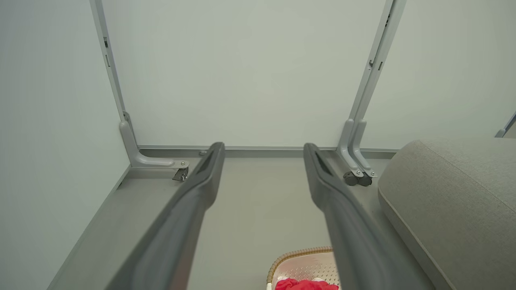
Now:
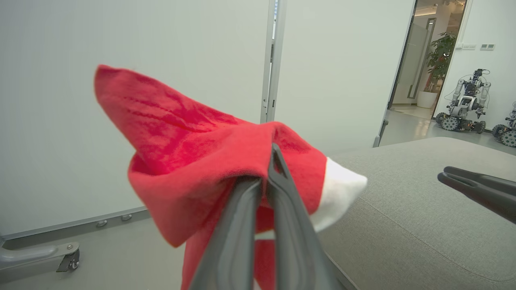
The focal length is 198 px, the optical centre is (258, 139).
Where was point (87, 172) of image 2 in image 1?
[200, 107]
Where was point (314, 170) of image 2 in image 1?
moved
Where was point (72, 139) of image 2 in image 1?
[194, 77]
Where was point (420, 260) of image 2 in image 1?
out of view
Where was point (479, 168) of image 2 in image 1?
out of view
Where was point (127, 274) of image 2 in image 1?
[220, 195]
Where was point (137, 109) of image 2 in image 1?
moved
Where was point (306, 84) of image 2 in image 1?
[428, 48]
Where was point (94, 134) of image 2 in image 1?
[210, 75]
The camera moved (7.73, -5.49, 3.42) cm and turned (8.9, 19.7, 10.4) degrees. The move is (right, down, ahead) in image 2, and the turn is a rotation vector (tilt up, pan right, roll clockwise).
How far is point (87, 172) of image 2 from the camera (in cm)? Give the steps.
Same point in image 1: (200, 107)
Lens distortion: too large to triangulate
Depth ≈ 63.9 cm
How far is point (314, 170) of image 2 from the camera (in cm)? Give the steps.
Same point in image 1: it moved, so can't triangulate
Depth ≈ 10.1 cm
